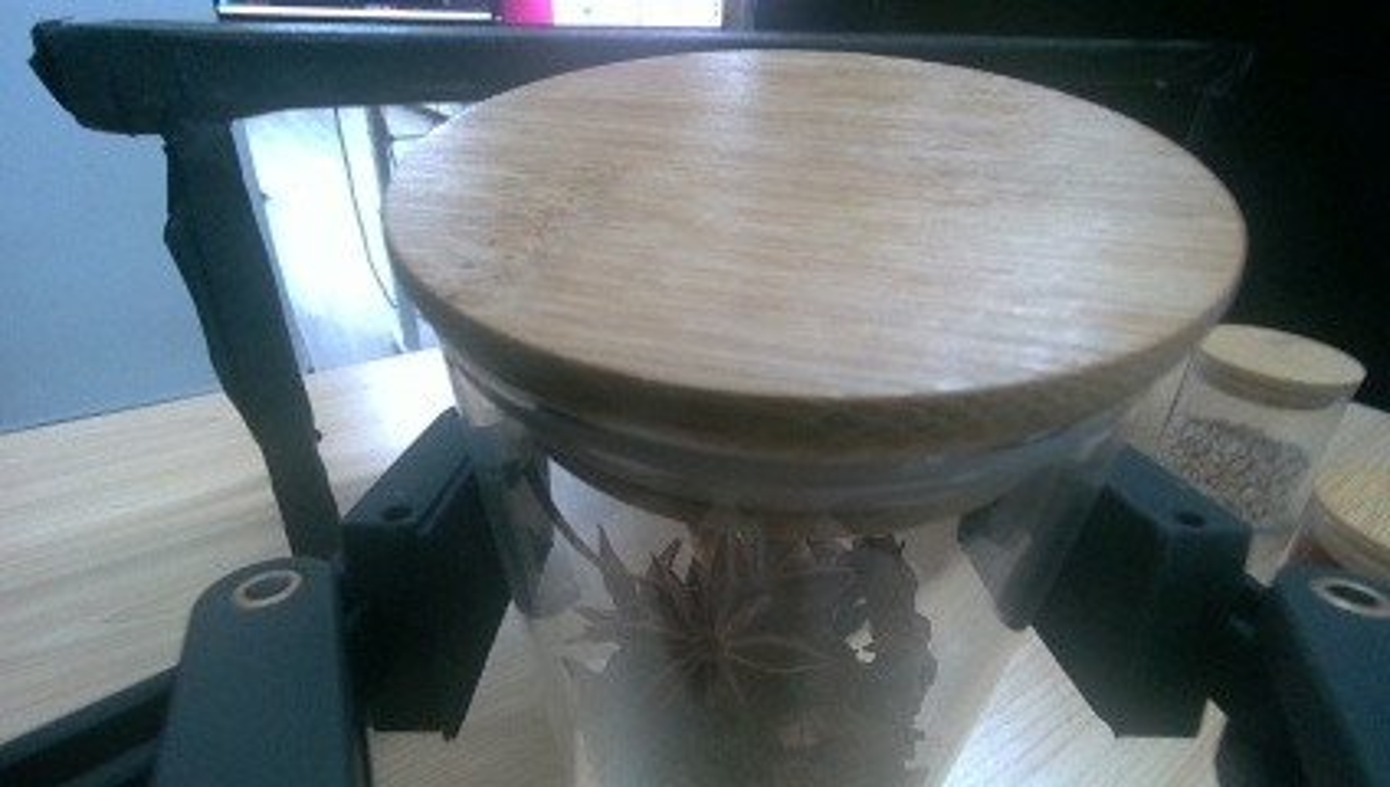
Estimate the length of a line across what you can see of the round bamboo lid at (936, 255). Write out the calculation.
Real size: about 7.1 cm
Edges: (395, 255), (1240, 255)
Size in pixels = 1240 - 395 = 845 px
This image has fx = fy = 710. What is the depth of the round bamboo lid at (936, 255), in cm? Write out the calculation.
Depth = focal length * real size / size in pixels = 710 * 7.1 / 845 = 6.0 cm
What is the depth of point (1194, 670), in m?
0.074
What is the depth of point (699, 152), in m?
0.078
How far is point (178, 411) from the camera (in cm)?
44.5
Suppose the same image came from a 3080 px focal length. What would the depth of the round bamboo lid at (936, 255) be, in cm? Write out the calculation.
Depth = focal length * real size / size in pixels = 3080 * 7.1 / 845 = 25.9 cm
